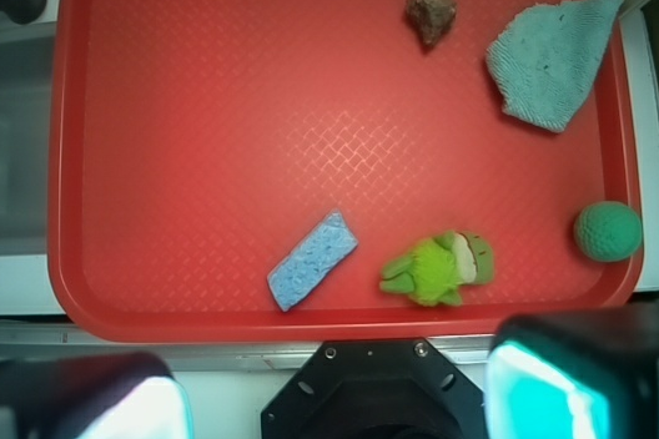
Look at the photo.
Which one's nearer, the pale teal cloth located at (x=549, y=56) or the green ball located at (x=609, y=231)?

the green ball

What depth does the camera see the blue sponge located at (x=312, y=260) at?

26.8 centimeters

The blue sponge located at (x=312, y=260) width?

2.7 centimeters

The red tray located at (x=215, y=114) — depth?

29.0 centimeters

